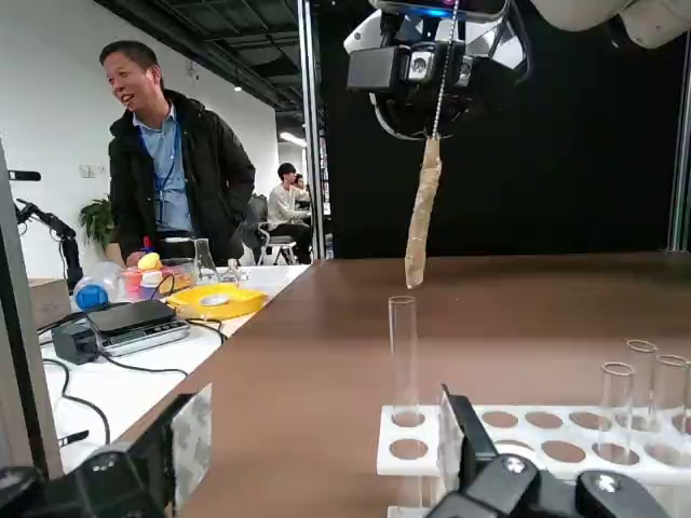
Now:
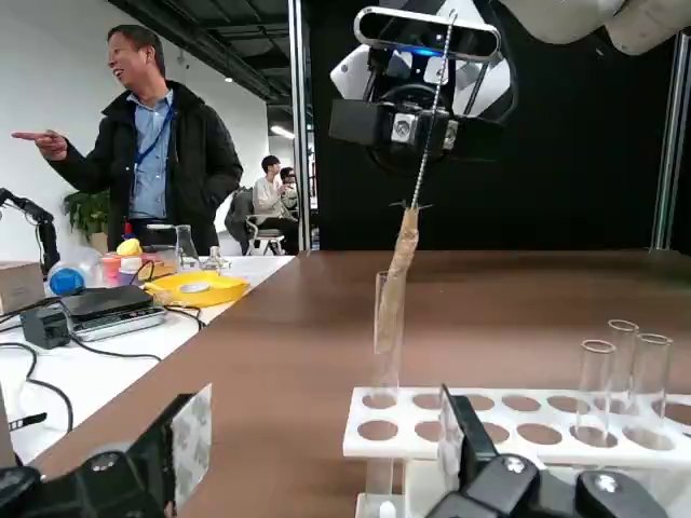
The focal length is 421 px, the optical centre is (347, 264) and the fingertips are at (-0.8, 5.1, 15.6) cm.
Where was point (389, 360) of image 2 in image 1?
[409, 373]
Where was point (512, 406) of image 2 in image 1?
[535, 423]
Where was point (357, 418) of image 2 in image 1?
[388, 437]
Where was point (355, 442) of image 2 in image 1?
[388, 461]
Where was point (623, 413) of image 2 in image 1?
[644, 430]
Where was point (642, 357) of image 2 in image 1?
[661, 373]
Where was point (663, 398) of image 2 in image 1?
[683, 414]
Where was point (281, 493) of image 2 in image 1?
[313, 508]
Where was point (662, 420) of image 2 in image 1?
[683, 436]
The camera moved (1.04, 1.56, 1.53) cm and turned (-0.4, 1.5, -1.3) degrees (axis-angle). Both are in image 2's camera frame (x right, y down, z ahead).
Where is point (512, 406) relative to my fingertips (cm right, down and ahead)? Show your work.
Same point in image 1: (535, 423)
Lens distortion: small
Without the rotation = (535, 423) rotated by (0.4, -1.5, 1.3) degrees = (518, 422)
Shift in y = 422 - 406 = 16 px
Pixels from centre = 422 - 264 = 158 px
Depth = (focal length · move down - pixels from centre · move ahead) / shift = (421 · 1.56 - 158 · 1.53) / 16 = (656.76 - 241.74) / 16 = 415.02 / 16 = 25.9 cm
Right of the camera = (x - centre x) · depth / focal length = (512 - 347) · 25.9 / 421 = 10.2 cm
Down from the camera = (y - centre y) · depth / focal length = (406 - 264) · 25.9 / 421 = 8.7 cm
Offset = (right, down, depth) - fingertips = (10.2, 8.7, 25.9) - (-0.8, 5.1, 15.6) = (11.0, 3.6, 10.3) cm
If I closed now, would that point be between the fingertips? no
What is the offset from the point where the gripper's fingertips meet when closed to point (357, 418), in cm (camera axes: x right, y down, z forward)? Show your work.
Same point in image 1: (388, 437)
Lens distortion: small
Without the rotation = (388, 437) rotated by (0.4, -1.5, 1.3) degrees = (373, 434)
Shift in x = 373 - 357 = 16 px
Pixels from centre = 373 - 347 = 26 px
Depth = (focal length · move right - pixels from centre · move ahead) / shift = (421 · 1.04 - 26 · 1.53) / 16 = (437.84 - 39.78) / 16 = 398.06 / 16 = 24.9 cm
Right of the camera = (x - centre x) · depth / focal length = (357 - 347) · 24.9 / 421 = 0.6 cm
Down from the camera = (y - centre y) · depth / focal length = (418 - 264) · 24.9 / 421 = 9.1 cm
Offset = (right, down, depth) - fingertips = (0.6, 9.1, 24.9) - (-0.8, 5.1, 15.6) = (1.4, 4.0, 9.3) cm
If I closed now, would that point be between the fingertips? no
